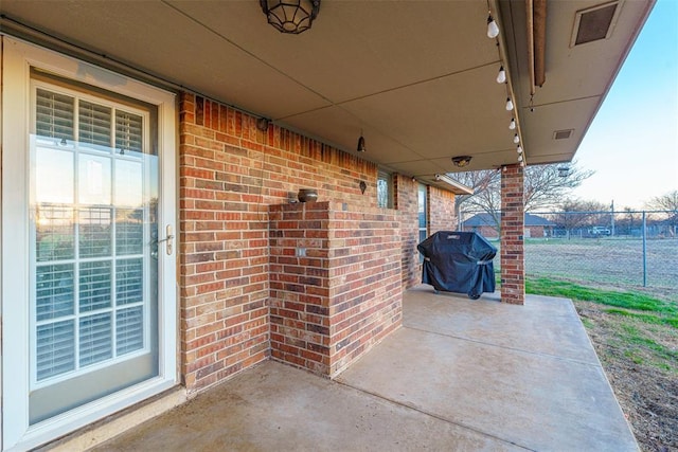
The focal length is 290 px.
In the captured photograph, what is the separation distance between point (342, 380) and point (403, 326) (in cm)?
160

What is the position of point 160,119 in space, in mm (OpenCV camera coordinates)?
(-1368, -820, 2246)

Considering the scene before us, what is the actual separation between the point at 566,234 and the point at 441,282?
531 centimetres

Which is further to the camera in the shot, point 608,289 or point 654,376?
point 608,289

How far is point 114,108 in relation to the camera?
2.05 m

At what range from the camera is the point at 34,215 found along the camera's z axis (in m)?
1.71

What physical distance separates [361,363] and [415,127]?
2.58 metres

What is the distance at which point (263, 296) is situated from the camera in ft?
9.46

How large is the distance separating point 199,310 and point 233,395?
713 millimetres

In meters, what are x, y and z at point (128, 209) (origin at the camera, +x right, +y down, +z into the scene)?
(-1.51, -0.12, 2.11)

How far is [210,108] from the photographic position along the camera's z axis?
8.18 ft

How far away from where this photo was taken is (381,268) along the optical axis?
11.5ft

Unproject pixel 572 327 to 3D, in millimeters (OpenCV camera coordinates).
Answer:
(3066, 1335, 3848)

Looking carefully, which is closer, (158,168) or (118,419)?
(118,419)

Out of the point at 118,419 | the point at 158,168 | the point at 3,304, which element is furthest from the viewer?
the point at 158,168

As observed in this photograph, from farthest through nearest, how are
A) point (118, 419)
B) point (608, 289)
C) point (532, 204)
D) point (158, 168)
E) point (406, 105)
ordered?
1. point (532, 204)
2. point (608, 289)
3. point (406, 105)
4. point (158, 168)
5. point (118, 419)

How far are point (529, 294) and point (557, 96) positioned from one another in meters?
4.36

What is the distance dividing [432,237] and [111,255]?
5.26 meters

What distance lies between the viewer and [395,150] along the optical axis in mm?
4332

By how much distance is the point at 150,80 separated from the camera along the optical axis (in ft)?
7.06

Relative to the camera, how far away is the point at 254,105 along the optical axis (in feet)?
8.66

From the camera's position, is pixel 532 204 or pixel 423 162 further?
pixel 532 204

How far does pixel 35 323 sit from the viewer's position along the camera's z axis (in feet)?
5.59
